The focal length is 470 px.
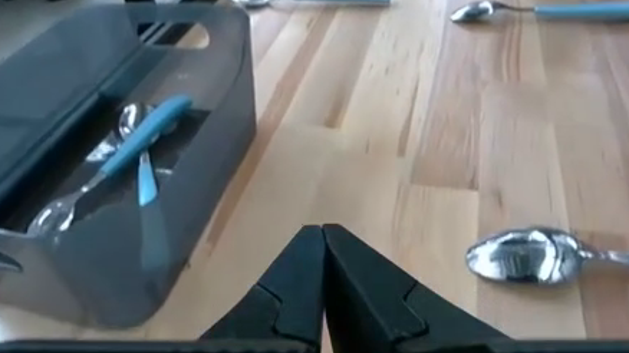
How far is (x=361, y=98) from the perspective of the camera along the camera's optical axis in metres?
0.347

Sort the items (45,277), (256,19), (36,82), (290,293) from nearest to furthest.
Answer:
1. (290,293)
2. (45,277)
3. (36,82)
4. (256,19)

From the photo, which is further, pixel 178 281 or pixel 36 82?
pixel 36 82

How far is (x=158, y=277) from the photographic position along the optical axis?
22.2 centimetres

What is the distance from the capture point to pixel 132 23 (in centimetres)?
32.0

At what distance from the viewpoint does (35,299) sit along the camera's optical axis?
21.2cm

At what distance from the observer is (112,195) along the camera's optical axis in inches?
11.20

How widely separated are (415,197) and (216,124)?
0.394 feet

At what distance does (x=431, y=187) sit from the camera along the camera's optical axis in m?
0.275

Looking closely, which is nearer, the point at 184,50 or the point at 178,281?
the point at 178,281

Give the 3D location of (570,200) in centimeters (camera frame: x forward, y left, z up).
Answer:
(26.0, -13.8, -1.3)

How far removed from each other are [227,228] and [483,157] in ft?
0.525

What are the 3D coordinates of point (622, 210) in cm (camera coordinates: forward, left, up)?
(25.2, -16.0, -1.7)

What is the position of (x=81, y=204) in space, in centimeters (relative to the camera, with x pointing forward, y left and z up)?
(27.4, 14.2, -1.7)

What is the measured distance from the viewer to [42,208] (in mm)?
282

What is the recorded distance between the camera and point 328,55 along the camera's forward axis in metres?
0.399

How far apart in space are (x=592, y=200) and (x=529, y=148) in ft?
0.159

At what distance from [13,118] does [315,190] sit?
0.650 ft

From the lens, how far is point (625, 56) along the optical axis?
1.170ft

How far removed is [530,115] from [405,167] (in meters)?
0.097

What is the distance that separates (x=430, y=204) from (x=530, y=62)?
172 millimetres

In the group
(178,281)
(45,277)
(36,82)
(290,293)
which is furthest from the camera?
(36,82)

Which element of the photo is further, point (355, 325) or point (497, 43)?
point (497, 43)
